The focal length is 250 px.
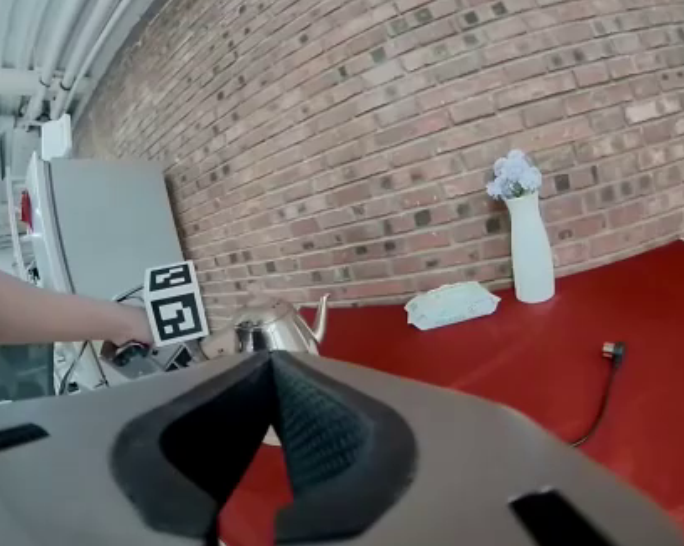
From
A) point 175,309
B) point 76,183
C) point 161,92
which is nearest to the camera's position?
point 175,309

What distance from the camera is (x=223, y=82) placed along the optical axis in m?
0.716

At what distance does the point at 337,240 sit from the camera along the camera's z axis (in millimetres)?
788

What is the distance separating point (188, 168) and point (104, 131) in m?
1.089

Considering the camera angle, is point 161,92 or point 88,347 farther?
point 161,92

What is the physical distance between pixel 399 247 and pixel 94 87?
240.7 cm

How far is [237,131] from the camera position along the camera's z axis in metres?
0.771

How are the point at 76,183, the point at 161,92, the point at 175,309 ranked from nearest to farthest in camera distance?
the point at 175,309
the point at 76,183
the point at 161,92

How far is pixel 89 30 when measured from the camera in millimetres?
531

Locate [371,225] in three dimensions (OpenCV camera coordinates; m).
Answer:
(0.087, -0.136, 0.740)

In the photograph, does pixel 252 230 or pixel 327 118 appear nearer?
pixel 327 118

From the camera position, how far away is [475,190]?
2.043 feet

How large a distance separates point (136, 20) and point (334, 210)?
1.725 meters

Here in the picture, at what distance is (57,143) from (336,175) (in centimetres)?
110.0

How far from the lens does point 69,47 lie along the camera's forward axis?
0.575 meters

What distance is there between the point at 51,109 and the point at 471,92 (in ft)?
9.114

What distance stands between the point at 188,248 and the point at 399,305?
947 mm

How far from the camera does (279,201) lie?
811mm

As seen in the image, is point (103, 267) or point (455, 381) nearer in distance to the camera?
point (455, 381)

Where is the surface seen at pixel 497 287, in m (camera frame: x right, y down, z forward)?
(0.419, 0.047, 0.679)

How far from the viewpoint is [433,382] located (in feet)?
1.409

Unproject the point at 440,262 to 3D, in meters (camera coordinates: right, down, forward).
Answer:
(0.270, -0.025, 0.711)

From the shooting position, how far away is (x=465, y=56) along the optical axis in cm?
50.7
